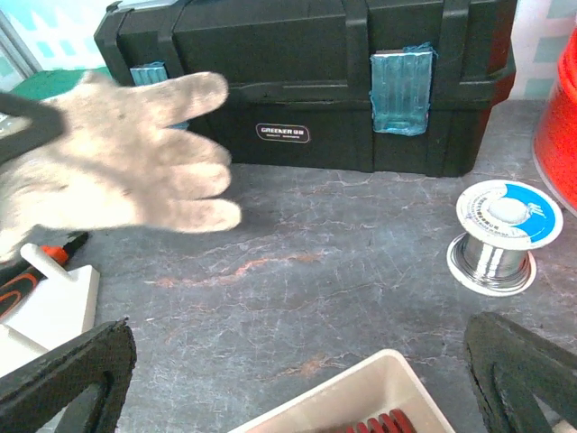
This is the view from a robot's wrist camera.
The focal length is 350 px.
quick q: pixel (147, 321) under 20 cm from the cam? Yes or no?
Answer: no
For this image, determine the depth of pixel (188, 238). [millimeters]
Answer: The camera is 368 mm from pixel (188, 238).
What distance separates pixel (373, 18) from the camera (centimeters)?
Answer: Its depth is about 26.3 cm.
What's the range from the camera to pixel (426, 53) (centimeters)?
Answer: Looks like 26.0 cm.
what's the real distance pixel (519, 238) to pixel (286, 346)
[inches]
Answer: My estimate is 7.1 in.
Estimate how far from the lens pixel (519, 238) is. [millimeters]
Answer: Roughly 226 mm from the viewpoint.
